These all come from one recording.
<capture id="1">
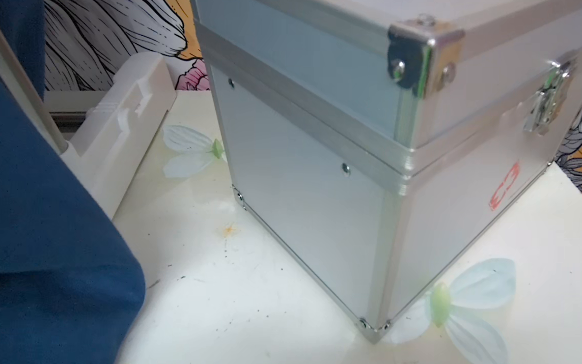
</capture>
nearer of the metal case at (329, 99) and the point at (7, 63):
the metal case at (329, 99)
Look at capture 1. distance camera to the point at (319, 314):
209 millimetres
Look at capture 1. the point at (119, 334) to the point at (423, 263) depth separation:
33 millimetres
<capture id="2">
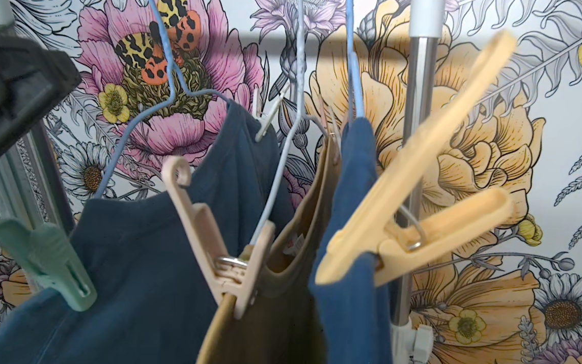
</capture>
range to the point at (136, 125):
637 millimetres
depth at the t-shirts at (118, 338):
229 millimetres
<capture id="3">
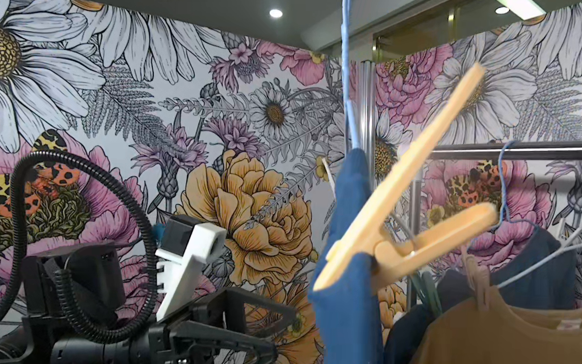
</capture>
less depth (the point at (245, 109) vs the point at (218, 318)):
the point at (218, 318)
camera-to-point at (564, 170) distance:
534 millimetres
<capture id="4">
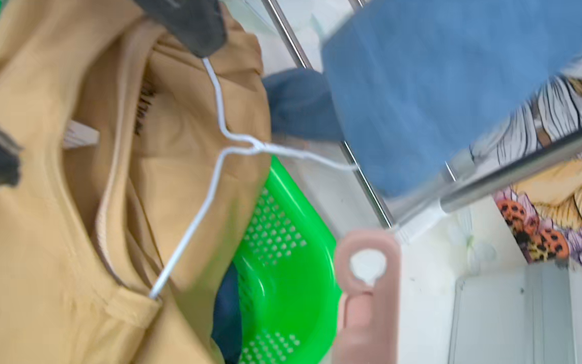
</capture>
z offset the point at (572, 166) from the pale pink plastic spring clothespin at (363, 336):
381 millimetres
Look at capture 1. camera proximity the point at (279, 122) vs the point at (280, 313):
the point at (279, 122)
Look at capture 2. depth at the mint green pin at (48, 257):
204 millimetres
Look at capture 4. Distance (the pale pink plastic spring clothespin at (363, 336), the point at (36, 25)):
247 millimetres
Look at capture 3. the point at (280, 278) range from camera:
908 millimetres
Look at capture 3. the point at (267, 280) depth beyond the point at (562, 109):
354 millimetres
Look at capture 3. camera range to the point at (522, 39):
600 millimetres
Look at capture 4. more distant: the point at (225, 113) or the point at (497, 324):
the point at (497, 324)
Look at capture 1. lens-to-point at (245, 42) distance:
173 millimetres
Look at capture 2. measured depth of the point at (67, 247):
212 millimetres
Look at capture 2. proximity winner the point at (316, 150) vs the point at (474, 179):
the point at (474, 179)
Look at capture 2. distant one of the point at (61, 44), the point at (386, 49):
the point at (61, 44)
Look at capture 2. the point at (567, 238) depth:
410 millimetres
